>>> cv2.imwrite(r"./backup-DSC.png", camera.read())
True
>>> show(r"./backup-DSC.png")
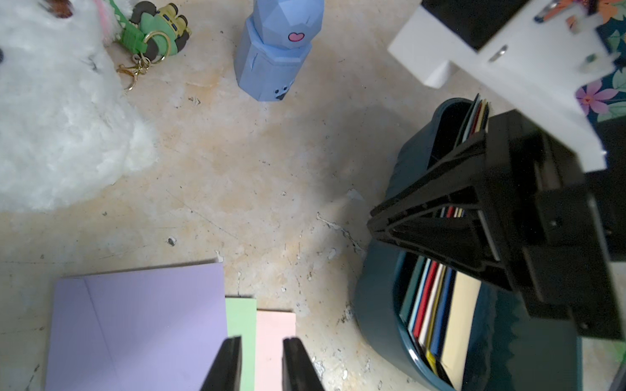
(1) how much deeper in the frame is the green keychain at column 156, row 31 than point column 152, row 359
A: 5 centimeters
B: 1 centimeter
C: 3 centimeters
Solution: A: 5 centimeters
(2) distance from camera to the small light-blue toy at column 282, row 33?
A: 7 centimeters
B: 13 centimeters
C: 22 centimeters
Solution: C: 22 centimeters
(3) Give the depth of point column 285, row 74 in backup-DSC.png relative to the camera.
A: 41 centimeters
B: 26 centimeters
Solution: B: 26 centimeters
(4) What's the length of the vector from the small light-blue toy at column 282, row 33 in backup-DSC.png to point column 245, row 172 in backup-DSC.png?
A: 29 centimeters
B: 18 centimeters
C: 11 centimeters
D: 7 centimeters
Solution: C: 11 centimeters
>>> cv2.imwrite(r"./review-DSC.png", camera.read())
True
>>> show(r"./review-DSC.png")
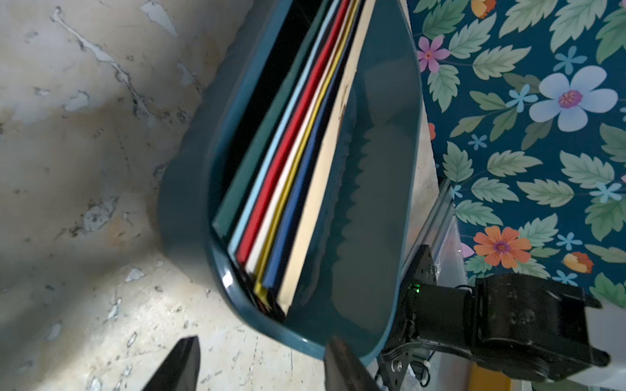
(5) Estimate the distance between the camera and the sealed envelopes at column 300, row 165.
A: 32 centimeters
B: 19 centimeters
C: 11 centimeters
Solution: C: 11 centimeters
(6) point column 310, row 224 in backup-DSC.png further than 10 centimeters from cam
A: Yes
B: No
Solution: A: Yes
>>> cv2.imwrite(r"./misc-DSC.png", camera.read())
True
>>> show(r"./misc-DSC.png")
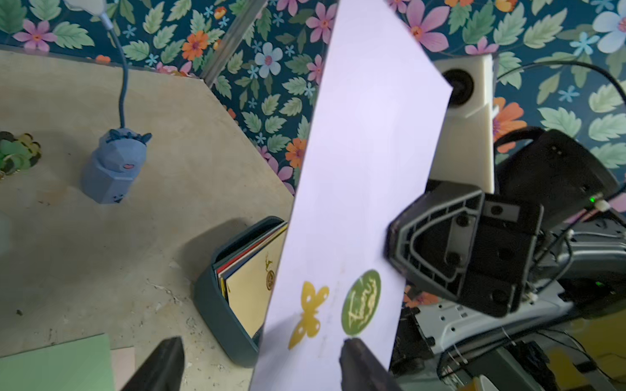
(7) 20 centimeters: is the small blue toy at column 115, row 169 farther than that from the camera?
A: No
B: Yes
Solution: B: Yes
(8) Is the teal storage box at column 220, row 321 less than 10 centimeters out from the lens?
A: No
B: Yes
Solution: A: No
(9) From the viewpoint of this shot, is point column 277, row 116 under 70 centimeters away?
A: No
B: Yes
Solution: A: No
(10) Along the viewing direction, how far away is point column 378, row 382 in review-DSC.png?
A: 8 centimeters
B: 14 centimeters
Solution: A: 8 centimeters
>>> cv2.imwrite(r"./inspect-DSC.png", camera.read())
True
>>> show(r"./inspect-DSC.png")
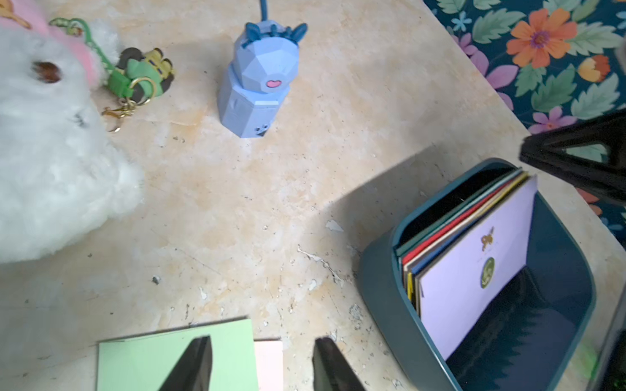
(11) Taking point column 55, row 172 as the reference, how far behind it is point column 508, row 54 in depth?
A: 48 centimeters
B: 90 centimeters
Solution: A: 48 centimeters
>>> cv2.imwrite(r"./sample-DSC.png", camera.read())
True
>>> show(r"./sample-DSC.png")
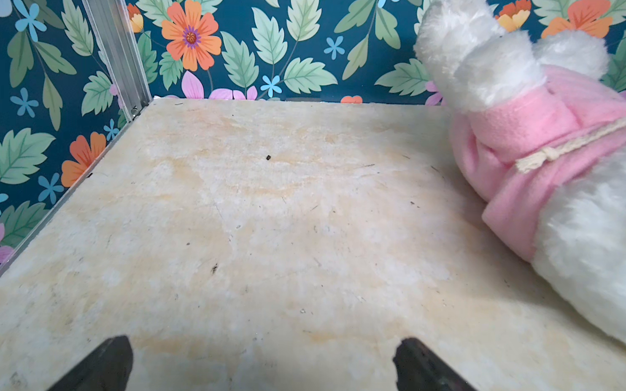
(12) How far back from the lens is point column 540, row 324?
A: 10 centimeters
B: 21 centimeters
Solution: B: 21 centimeters
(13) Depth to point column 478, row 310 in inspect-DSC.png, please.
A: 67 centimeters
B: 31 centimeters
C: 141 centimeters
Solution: B: 31 centimeters
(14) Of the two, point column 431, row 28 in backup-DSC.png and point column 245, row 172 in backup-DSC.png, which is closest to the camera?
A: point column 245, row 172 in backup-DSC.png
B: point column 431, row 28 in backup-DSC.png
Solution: B: point column 431, row 28 in backup-DSC.png
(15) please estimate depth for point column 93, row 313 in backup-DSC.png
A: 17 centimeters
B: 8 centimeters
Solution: A: 17 centimeters
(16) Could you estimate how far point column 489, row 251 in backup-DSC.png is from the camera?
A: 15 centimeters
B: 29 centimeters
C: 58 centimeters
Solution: A: 15 centimeters
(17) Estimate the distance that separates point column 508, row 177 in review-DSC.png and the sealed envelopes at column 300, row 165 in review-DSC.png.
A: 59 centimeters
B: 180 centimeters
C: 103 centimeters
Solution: A: 59 centimeters
